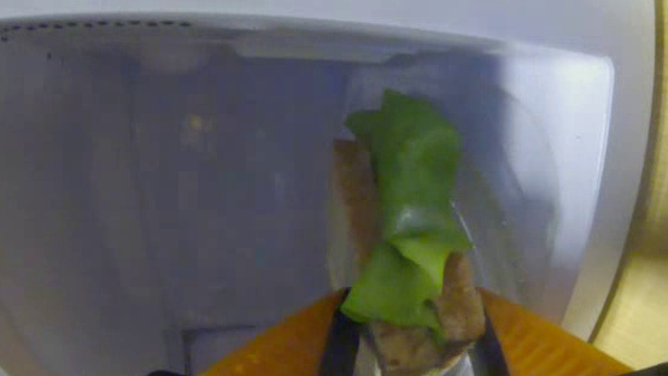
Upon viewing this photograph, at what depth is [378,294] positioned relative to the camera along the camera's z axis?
4.77 inches

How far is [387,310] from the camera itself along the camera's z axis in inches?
4.68

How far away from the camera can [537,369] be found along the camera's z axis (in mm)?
85

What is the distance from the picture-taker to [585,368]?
79 mm

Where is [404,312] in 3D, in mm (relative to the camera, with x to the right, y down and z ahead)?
(21, 46, 117)

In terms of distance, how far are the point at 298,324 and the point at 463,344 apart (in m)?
0.05

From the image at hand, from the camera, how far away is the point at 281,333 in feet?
0.39

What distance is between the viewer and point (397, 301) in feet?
0.39

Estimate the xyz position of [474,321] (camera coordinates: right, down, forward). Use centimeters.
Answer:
(4.3, 5.1, 11.3)

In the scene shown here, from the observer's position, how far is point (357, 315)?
0.405ft

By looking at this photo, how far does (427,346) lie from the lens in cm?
11.4

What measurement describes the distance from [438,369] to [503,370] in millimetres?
30

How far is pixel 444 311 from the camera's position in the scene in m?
0.12

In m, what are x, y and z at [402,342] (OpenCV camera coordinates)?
(0.019, 0.058, 0.116)
